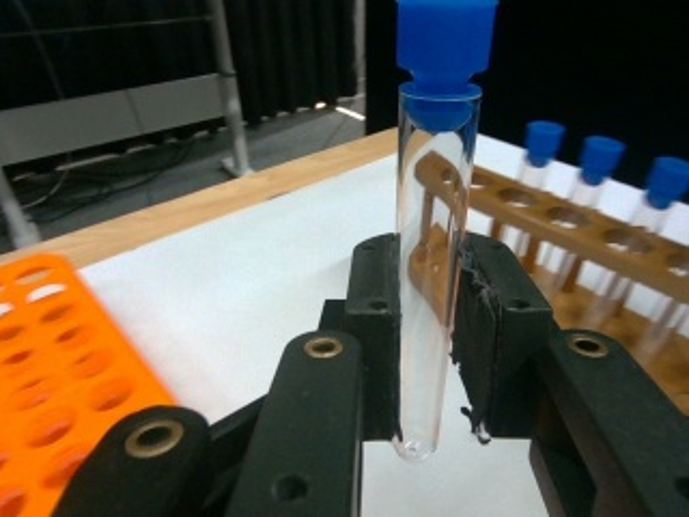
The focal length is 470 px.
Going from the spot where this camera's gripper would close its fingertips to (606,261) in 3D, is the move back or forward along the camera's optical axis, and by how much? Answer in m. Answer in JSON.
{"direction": "forward", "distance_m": 0.094}

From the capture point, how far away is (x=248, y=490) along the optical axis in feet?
0.162

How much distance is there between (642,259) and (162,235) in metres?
0.370

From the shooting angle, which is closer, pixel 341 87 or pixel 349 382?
pixel 349 382

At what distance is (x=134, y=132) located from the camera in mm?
1622

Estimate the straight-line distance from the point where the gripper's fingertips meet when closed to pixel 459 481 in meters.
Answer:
0.139

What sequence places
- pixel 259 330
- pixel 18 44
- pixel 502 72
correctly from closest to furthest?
pixel 259 330, pixel 502 72, pixel 18 44

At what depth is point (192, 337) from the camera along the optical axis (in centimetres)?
29.2

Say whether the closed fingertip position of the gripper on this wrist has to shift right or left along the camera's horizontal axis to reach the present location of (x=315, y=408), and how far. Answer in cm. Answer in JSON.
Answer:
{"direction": "left", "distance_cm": 2.3}

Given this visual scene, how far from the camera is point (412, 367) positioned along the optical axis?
9.3 cm

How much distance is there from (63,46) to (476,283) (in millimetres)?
1998

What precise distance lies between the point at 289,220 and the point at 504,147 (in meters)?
0.275

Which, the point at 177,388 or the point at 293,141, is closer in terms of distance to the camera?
the point at 177,388

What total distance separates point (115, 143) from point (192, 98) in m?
0.546

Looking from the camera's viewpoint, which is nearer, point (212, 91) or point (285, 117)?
point (212, 91)

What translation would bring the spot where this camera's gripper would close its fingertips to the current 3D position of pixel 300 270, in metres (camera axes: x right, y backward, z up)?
(-0.050, -0.232, -0.001)

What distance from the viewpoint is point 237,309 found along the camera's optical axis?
312 millimetres

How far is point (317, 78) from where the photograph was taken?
2430mm

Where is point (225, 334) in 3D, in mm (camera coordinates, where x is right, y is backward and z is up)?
(-72, -292, -47)

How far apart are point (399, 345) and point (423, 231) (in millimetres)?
21

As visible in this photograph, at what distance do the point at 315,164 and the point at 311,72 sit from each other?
202.5 centimetres

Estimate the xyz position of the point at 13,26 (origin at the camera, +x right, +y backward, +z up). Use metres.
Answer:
(-1.035, -1.557, 0.729)

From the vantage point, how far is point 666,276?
190 millimetres

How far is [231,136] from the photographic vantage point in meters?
1.772

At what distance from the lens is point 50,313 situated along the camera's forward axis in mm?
244

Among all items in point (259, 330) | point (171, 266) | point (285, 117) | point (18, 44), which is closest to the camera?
point (259, 330)

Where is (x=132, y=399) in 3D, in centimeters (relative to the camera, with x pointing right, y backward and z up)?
(-8.5, -19.6, -5.7)
